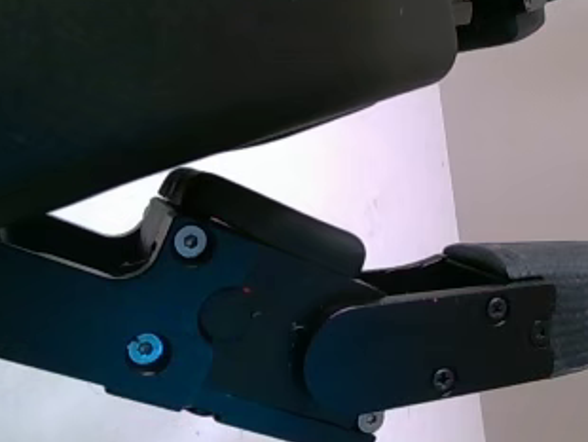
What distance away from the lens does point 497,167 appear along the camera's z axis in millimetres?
597

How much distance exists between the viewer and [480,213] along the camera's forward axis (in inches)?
24.13

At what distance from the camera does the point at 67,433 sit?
0.744 ft

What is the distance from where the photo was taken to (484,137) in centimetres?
59.5

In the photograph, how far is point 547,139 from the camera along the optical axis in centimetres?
57.6

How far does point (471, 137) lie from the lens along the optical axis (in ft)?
1.964
